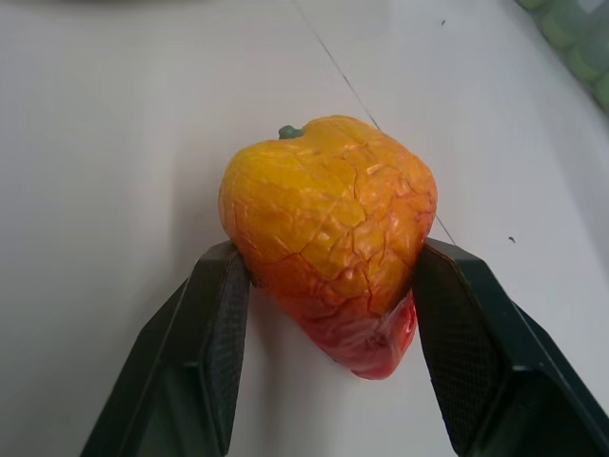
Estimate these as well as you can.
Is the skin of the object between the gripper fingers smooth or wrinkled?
Wrinkled
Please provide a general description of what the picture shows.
A wrinkled, orange and red object resembling a fruit or vegetable is positioned between two dark gripper fingers above a pale surface.
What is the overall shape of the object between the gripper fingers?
Roughly heart-shaped, tapering at the bottom
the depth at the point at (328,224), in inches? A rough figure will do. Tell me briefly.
3 inches or so.
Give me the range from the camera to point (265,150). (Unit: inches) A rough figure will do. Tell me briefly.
3 inches from the camera.
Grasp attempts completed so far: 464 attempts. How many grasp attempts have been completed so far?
A total of 464 grasp attempts have been completed so far.
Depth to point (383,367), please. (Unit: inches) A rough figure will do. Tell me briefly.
Around 4 inches.
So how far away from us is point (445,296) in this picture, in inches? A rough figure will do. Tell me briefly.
Looks like 3 inches.
